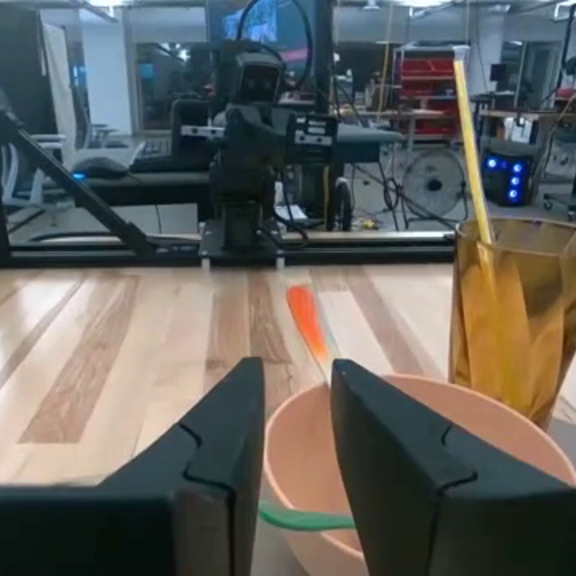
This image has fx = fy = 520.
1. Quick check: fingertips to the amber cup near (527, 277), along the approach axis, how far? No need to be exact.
~18 centimetres
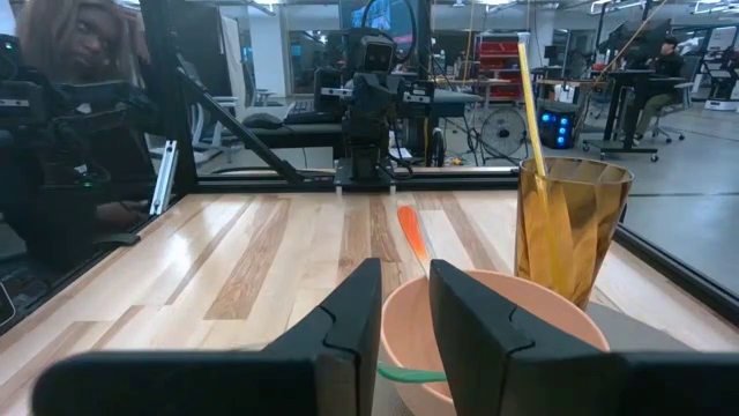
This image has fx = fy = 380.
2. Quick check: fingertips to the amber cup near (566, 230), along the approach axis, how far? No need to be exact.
~18 centimetres
